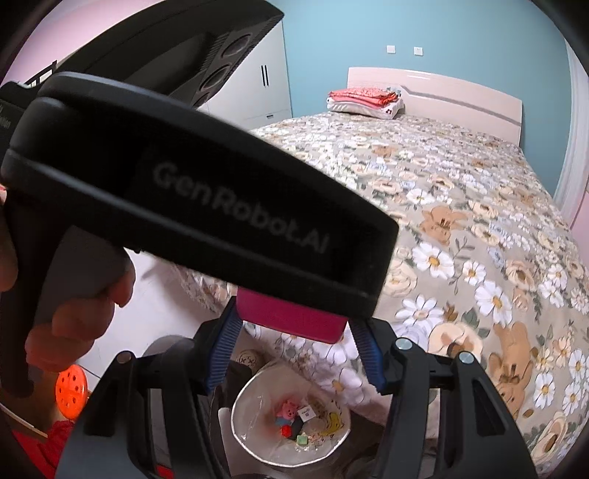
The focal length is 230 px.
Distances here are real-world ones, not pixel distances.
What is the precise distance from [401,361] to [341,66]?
9.261ft

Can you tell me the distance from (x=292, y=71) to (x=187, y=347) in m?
3.261

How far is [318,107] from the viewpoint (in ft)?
8.060

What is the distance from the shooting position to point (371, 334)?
0.086 m

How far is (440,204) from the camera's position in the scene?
0.463m

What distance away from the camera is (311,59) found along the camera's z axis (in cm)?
208.3

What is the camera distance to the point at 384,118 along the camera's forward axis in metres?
1.572

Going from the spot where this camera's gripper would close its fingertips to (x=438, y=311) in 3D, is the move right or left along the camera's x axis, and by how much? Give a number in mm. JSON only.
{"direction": "right", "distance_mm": 195}

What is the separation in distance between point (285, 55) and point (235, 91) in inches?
38.57

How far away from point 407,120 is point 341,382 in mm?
1961

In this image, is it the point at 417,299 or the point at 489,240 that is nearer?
the point at 417,299

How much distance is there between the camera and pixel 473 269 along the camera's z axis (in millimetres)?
292

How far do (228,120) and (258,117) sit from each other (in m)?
0.425

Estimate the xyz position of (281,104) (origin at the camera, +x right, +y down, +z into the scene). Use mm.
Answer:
(-199, -1845, 2533)

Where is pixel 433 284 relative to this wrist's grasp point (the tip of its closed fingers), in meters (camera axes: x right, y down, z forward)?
(0.201, 0.021, 0.158)

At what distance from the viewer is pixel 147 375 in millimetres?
59

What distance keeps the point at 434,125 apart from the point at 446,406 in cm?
200.9

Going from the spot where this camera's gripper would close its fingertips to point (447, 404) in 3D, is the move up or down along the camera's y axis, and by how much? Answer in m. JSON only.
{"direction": "down", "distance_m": 0.021}

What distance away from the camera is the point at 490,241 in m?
0.343

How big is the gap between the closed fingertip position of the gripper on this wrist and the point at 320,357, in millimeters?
141

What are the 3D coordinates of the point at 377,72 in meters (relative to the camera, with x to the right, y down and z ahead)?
(0.821, -1.771, 1.699)

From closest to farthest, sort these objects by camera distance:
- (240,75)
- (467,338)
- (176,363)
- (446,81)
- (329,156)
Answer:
1. (176,363)
2. (467,338)
3. (329,156)
4. (446,81)
5. (240,75)

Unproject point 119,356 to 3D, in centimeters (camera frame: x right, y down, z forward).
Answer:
(-7.2, 4.5, 6.1)

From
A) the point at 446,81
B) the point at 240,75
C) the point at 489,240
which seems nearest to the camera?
the point at 489,240

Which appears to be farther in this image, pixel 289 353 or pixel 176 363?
pixel 289 353

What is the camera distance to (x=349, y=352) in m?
0.228

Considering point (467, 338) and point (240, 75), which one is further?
point (240, 75)
